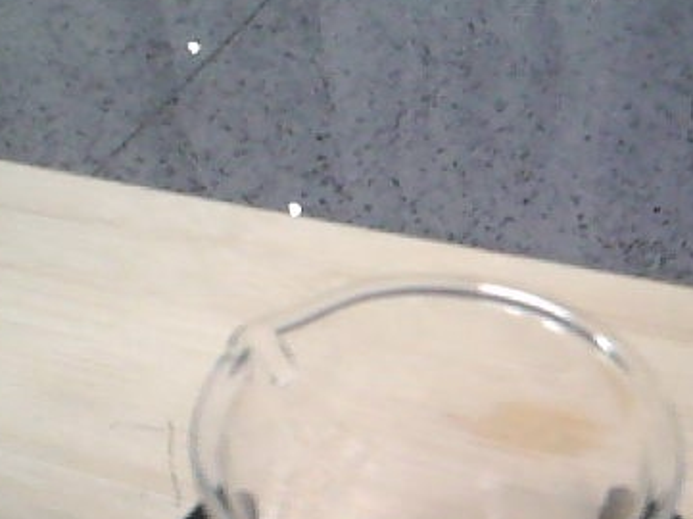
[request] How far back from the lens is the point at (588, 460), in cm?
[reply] Maybe 16.1 cm.
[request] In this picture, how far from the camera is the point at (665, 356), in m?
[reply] It's 0.182 m away.
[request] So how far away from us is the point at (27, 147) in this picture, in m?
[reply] Approximately 0.296 m.
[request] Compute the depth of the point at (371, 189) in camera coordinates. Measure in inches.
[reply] About 10.4 in from the camera.
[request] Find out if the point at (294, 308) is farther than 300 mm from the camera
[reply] No
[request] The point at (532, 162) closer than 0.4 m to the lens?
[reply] Yes
